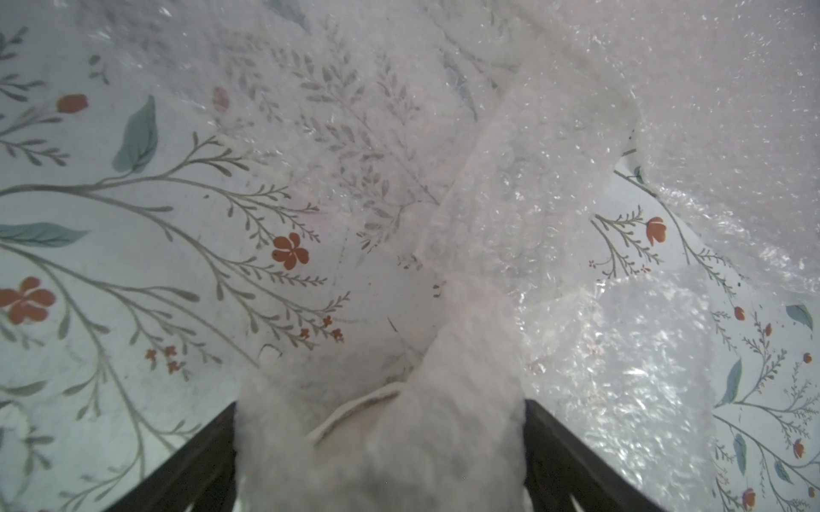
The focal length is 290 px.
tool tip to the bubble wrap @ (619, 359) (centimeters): 12.5
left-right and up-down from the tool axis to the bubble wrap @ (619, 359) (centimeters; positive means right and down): [11.5, 2.2]
